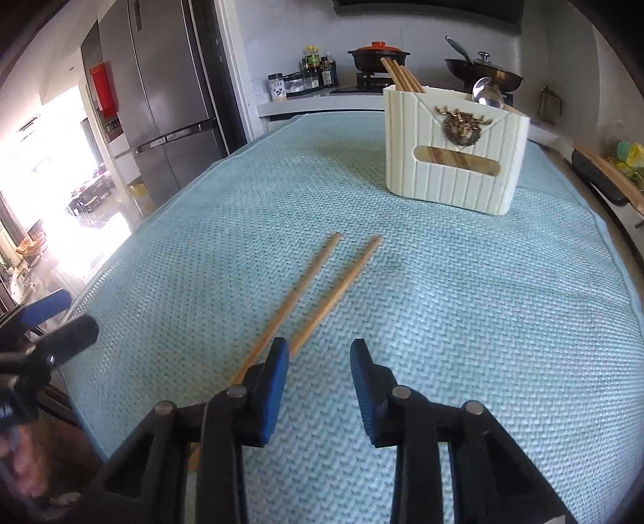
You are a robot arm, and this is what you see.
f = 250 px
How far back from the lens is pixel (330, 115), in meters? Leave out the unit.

0.620

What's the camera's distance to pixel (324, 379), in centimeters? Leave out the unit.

14.1

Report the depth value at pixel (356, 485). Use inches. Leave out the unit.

3.7

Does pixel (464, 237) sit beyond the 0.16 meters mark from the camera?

Yes.

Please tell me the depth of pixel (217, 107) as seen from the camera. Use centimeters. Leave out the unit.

70.0

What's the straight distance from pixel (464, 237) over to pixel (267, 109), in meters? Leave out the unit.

0.837

